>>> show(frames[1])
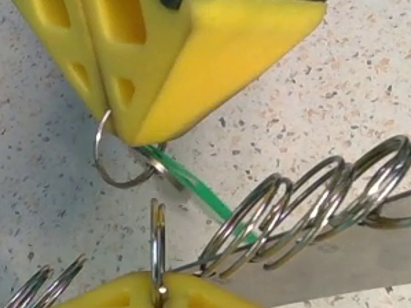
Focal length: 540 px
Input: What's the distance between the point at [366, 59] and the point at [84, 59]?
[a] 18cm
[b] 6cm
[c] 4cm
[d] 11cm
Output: a
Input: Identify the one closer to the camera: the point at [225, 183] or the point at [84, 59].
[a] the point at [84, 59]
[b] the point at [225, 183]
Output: a
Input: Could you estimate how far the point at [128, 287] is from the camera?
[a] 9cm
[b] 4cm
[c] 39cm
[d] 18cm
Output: a
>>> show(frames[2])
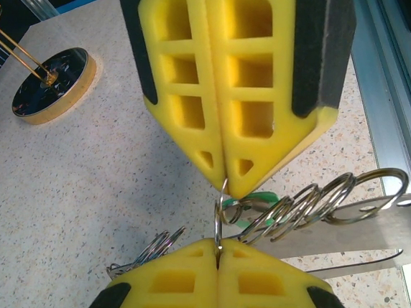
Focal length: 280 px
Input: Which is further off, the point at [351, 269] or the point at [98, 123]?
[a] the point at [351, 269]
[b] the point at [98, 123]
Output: b
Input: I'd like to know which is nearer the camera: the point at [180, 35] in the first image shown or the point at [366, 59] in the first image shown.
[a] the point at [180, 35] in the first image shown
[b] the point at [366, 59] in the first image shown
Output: a
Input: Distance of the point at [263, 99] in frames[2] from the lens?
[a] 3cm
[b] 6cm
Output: b
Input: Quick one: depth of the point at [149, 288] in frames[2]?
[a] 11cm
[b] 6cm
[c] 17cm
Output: b
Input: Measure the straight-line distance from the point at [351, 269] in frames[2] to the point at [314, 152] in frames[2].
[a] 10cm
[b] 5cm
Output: a
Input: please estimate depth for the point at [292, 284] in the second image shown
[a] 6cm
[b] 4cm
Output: a
